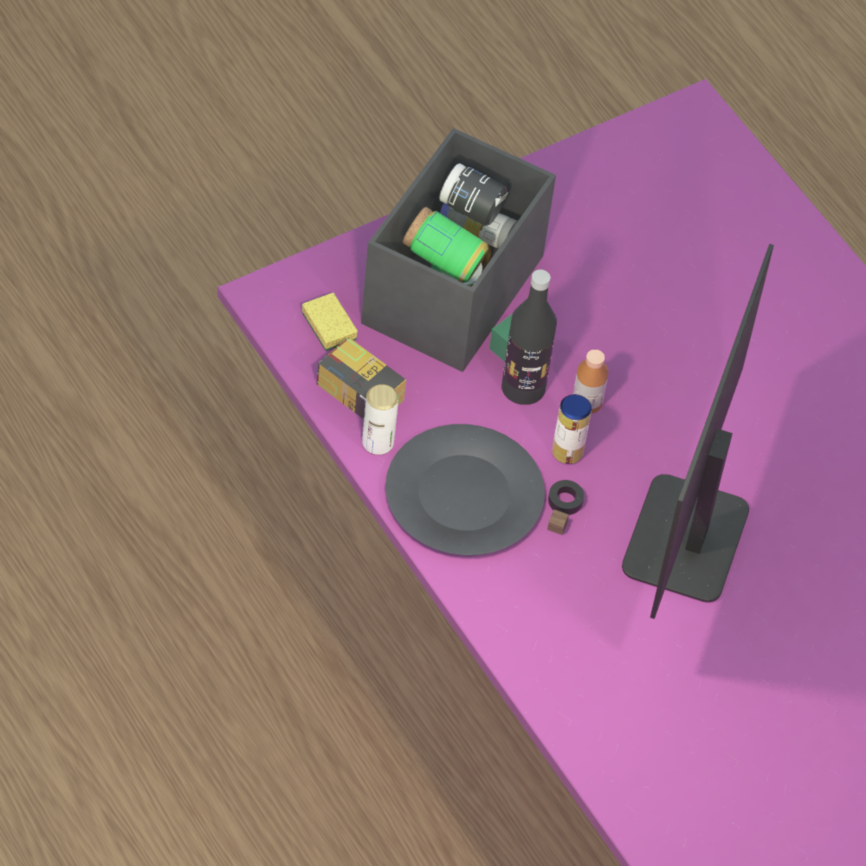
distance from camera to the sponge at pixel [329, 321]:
17.6 feet
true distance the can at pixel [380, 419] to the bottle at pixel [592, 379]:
1.2 feet
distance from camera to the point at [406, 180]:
22.0 feet
